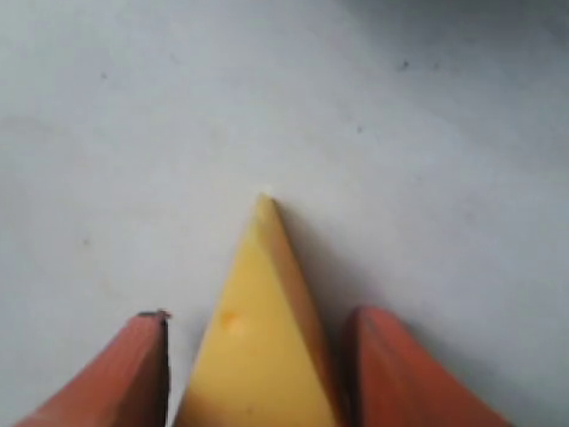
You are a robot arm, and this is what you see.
Between the spot at (536,125) and the cheese at (261,396), what's closest to the camera? Reply in plain English.
For the spot at (536,125) versus the cheese at (261,396), closer to the camera is the cheese at (261,396).

does the spot at (511,180) exceed 11 inches in distance from the camera
Nope

Tell me the distance from the viewpoint to the spot at (431,78). (in inches) Reply in plain English.
From the lens, the spot at (431,78) is about 4.7 inches away.

How far back from the lens is the spot at (158,69), in inches? Reply in plain English.
From the lens, the spot at (158,69) is about 4.8 inches away.

What's the depth of the spot at (219,162) in this frame, in inches? Reply in plain English.
The depth at the spot at (219,162) is 5.0 inches.

Give the depth of the spot at (168,142) relative to the camera. (in inches) Reply in plain English.
As far as I can tell, the spot at (168,142) is 5.0 inches from the camera.

depth from camera for the spot at (282,358)
(in inches) Reply in plain English.
The depth of the spot at (282,358) is 3.9 inches.

